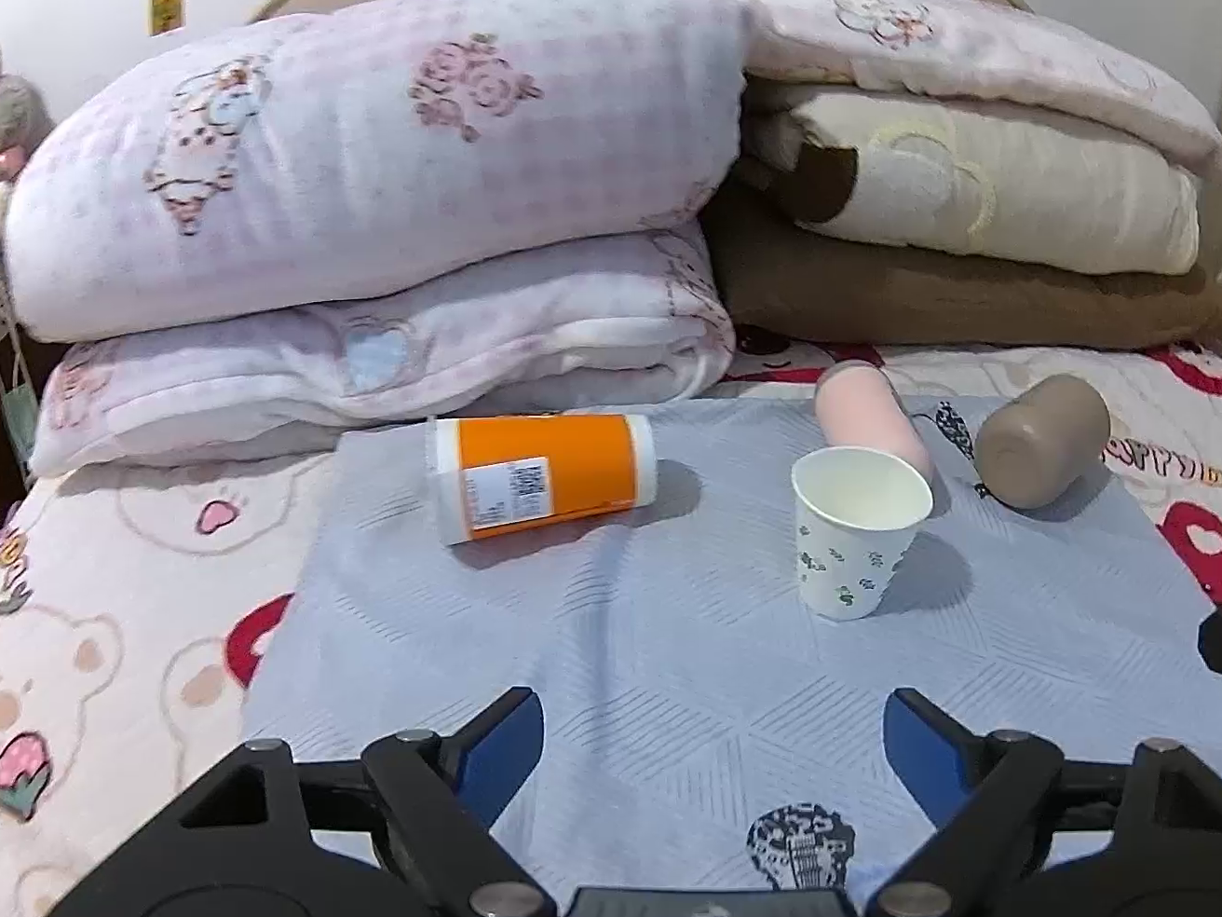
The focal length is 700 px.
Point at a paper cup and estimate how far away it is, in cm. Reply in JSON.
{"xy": [835, 548], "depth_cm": 35.7}
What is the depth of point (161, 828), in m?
0.059
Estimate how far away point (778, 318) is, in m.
0.618
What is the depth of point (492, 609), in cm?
39.7
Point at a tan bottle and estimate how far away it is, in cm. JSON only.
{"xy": [1041, 439], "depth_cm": 42.9}
